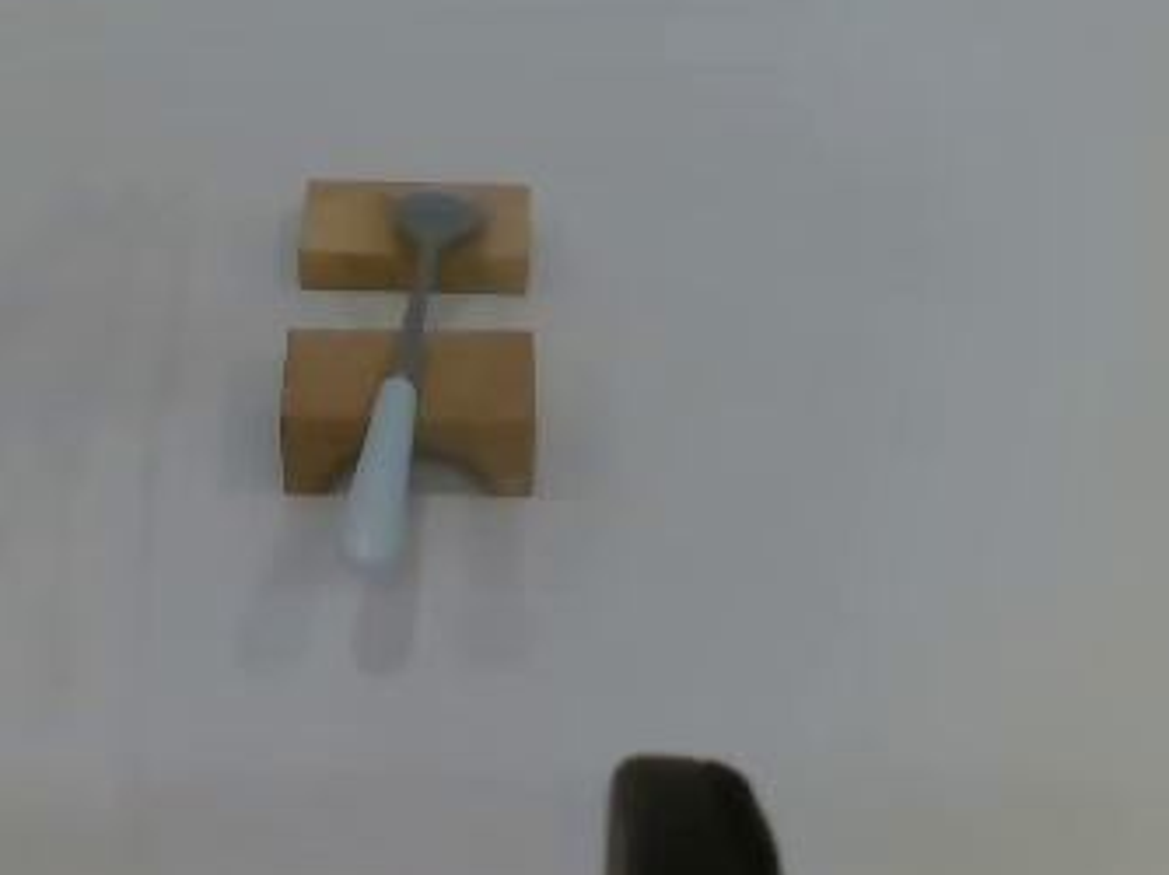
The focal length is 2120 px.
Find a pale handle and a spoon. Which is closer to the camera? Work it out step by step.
Pale handle: at (379, 481), depth ≈ 47.3 cm
Spoon: at (435, 218), depth ≈ 56.8 cm
Comparison: 47.3 < 56.8
Answer: pale handle
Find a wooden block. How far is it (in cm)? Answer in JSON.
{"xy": [481, 407], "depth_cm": 49.8}
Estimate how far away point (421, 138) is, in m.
0.619
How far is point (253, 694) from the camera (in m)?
0.474
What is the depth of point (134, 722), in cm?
47.0
